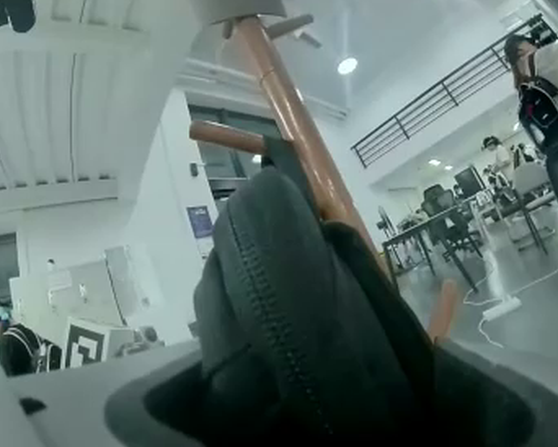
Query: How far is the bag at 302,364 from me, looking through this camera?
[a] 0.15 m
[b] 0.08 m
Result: b
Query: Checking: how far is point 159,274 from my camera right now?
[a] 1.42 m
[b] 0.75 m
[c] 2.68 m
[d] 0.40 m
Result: c
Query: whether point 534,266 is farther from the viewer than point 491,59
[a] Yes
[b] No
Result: b
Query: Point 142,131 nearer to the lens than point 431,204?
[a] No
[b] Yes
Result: b
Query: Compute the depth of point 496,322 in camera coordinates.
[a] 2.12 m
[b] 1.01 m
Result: b
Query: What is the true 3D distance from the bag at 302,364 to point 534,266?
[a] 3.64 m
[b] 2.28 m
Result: b
